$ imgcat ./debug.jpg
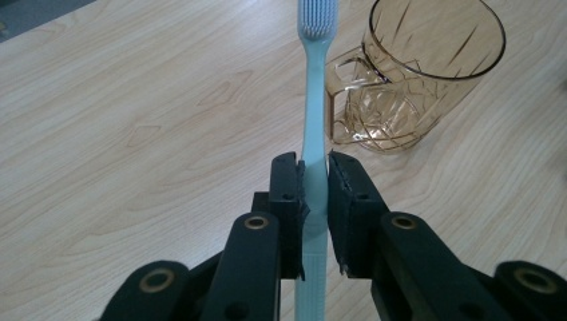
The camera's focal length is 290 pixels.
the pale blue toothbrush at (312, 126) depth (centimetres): 10
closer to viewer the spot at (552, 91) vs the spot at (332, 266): spot at (332, 266)
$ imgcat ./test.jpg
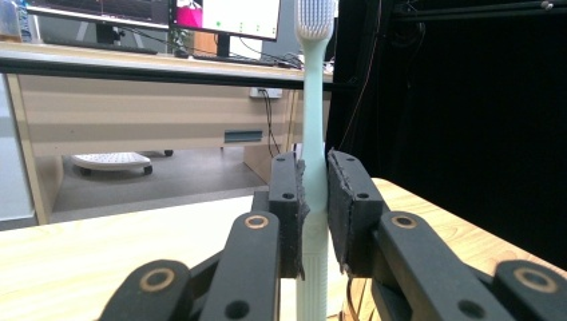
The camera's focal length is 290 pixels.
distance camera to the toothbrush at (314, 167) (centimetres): 10
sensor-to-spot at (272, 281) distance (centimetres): 5
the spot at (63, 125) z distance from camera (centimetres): 112
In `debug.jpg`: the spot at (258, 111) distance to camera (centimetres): 26
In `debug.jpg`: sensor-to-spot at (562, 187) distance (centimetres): 23
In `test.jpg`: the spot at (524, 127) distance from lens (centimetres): 96
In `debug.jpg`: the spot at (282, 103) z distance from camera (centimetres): 26
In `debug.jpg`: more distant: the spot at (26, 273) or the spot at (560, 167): spot at (560, 167)
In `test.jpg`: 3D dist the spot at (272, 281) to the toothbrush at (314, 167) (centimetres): 6
